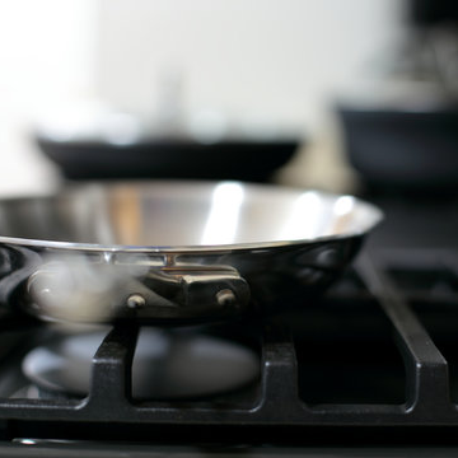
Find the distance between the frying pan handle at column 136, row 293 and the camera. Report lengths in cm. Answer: The camera is 50.0 centimetres from the frying pan handle at column 136, row 293.
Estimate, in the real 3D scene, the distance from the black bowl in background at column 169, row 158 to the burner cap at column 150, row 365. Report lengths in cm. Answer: About 56.3 centimetres.
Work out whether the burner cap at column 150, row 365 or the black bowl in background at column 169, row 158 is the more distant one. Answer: The black bowl in background, by depth.
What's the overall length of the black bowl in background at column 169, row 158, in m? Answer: That's around 0.246 metres.
